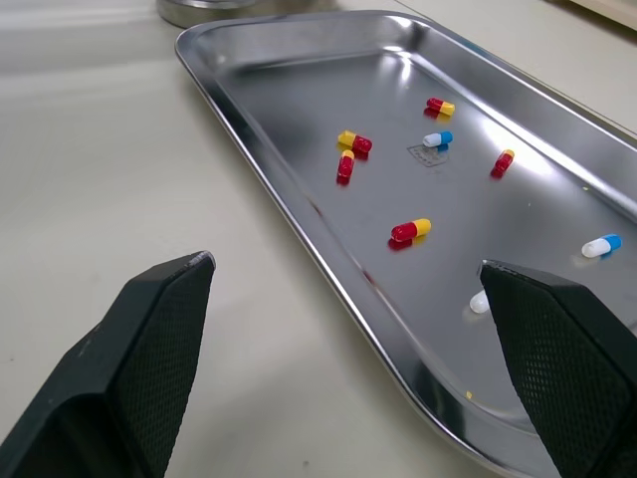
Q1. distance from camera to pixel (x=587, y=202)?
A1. 21.8 centimetres

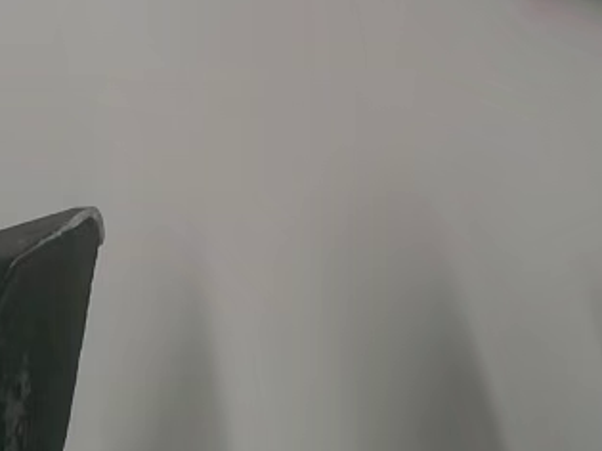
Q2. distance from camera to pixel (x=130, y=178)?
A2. 15.1 centimetres

